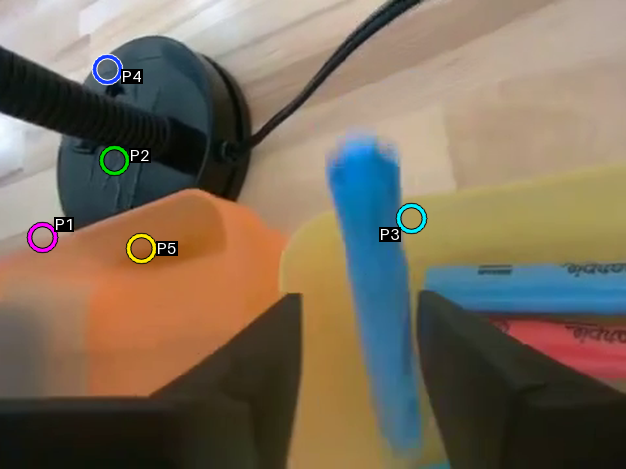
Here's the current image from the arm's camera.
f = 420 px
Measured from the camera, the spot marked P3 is 0.177 m away.
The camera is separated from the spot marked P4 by 0.250 m.
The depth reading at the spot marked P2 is 0.242 m.
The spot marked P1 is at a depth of 0.314 m.
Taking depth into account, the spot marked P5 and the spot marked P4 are 0.110 m apart.
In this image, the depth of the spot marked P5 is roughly 0.226 m.
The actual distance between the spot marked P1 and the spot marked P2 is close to 0.121 m.
